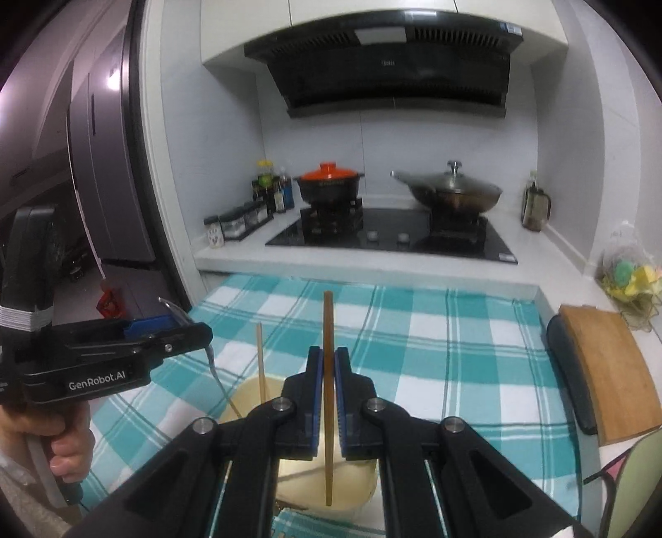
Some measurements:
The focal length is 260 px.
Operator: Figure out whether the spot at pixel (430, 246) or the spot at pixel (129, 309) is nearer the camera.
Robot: spot at pixel (430, 246)
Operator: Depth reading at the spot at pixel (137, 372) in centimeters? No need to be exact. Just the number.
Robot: 10
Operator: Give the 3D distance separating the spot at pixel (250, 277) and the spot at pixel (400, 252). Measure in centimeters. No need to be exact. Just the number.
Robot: 43
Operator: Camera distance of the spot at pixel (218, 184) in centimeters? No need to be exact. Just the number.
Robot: 85
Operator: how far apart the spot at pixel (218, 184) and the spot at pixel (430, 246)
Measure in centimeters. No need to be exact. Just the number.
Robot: 77
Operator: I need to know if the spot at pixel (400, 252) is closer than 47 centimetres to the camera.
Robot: no
